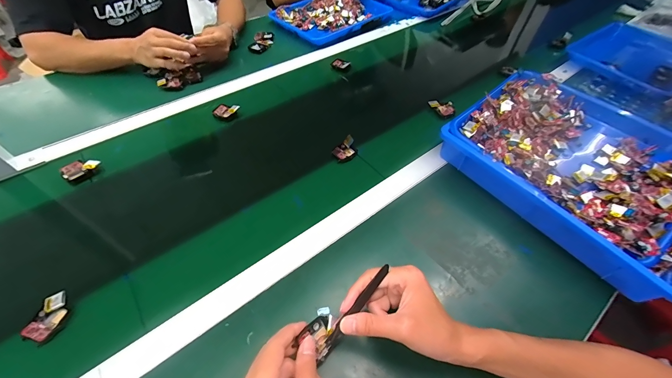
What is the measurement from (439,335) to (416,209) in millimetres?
209

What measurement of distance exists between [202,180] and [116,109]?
0.346 metres

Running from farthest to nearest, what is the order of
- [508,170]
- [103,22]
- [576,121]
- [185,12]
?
[185,12] → [103,22] → [576,121] → [508,170]

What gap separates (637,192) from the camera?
16.92 inches

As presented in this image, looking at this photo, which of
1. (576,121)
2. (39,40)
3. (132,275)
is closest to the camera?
(132,275)

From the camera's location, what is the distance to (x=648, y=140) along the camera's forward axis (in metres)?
0.481

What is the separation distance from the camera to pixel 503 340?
299 millimetres

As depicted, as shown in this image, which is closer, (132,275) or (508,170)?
(132,275)

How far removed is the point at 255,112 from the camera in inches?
31.66

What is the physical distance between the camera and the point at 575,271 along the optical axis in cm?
42.8

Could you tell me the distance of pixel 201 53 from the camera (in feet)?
2.256

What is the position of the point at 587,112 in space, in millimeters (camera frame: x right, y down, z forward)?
(450, -137, 521)

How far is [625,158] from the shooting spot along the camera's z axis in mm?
463

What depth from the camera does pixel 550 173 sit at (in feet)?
1.543

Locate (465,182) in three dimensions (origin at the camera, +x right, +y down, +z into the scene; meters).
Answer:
(0.230, -0.011, 0.518)

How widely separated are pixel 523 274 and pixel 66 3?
3.711 ft

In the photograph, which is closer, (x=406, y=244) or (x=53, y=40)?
(x=406, y=244)

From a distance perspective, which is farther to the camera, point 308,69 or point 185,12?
point 185,12

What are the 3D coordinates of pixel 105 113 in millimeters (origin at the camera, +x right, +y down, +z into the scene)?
(-601, -197, 758)

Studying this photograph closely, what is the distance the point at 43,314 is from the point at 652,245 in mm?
792

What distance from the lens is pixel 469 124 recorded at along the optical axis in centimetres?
50.9

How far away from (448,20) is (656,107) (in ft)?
1.869

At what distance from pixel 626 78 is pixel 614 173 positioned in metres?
0.448
